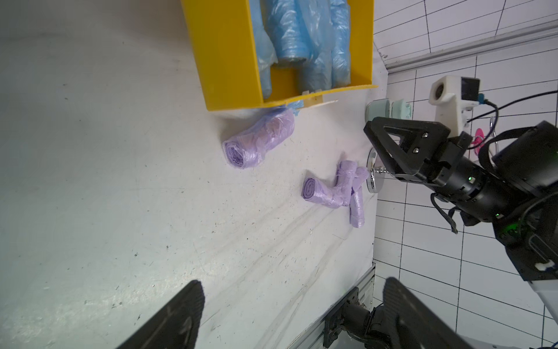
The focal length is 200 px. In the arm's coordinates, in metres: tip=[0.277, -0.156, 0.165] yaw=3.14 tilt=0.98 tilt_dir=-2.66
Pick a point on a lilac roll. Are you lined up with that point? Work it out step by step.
Lilac roll: pixel (247, 147)
Going straight down, the gripper lands at: (162, 225)
Gap right in the picture ~ 0.072 m
Gap up in the picture ~ 0.070 m
Picture right, in the arm's axes = (cos(yaw), sin(yaw)) = (cos(3.14), sin(3.14)) = (-1.000, 0.002)
Picture up, in the arm's axes = (-sin(yaw), cos(yaw)) = (-0.002, -1.000)
Move = gap right * picture right + gap up * picture up = 0.072 * (-1.000, 0.002) + 0.070 * (-0.002, -1.000) = (-0.072, -0.070) m
Goal = tip + move = (0.277, -0.156) + (-0.072, -0.070) = (0.205, -0.226) m
Distance to move = sqrt((-0.072)**2 + (-0.070)**2) = 0.100 m
Lined up (within 0.02 m)? 0.100 >= 0.02, so no
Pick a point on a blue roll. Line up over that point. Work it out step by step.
Blue roll: pixel (285, 28)
Going straight down, the gripper lands at: (162, 225)
Gap right in the picture ~ 0.052 m
Gap up in the picture ~ 0.150 m
Picture right, in the arm's axes = (cos(yaw), sin(yaw)) = (cos(3.14), sin(3.14)) = (-1.000, 0.002)
Picture up, in the arm's axes = (-sin(yaw), cos(yaw)) = (-0.002, -1.000)
Move = gap right * picture right + gap up * picture up = 0.052 * (-1.000, 0.002) + 0.150 * (-0.002, -1.000) = (-0.052, -0.150) m
Goal = tip + move = (0.277, -0.156) + (-0.052, -0.150) = (0.225, -0.306) m
Distance to move = sqrt((-0.052)**2 + (-0.150)**2) = 0.159 m
Lined up before moving (within 0.02 m)? 0.159 >= 0.02, so no
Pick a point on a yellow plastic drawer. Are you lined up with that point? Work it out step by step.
Yellow plastic drawer: pixel (218, 19)
Going straight down, the gripper lands at: (162, 225)
Gap right in the picture ~ -0.008 m, ignoring height (the point only appears right of the landing spot because of the viewpoint)
Gap up in the picture ~ 0.125 m
Picture right, in the arm's axes = (cos(yaw), sin(yaw)) = (cos(3.14), sin(3.14)) = (-1.000, 0.002)
Picture up, in the arm's axes = (-sin(yaw), cos(yaw)) = (-0.002, -1.000)
Move = gap right * picture right + gap up * picture up = -0.008 * (-1.000, 0.002) + 0.125 * (-0.002, -1.000) = (0.008, -0.125) m
Goal = tip + move = (0.277, -0.156) + (0.008, -0.125) = (0.285, -0.281) m
Distance to move = sqrt(0.008**2 + (-0.125)**2) = 0.125 m
Lined up (within 0.02 m)? 0.125 >= 0.02, so no
